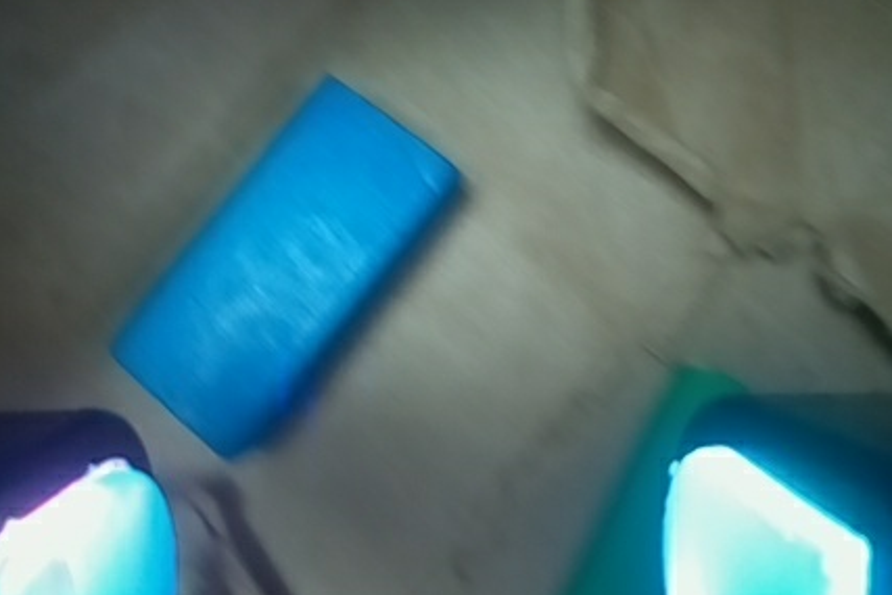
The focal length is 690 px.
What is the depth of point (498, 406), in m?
0.12
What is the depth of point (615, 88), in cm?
11.3
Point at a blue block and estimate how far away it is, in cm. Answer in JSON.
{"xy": [228, 341], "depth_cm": 11.3}
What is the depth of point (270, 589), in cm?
11.6
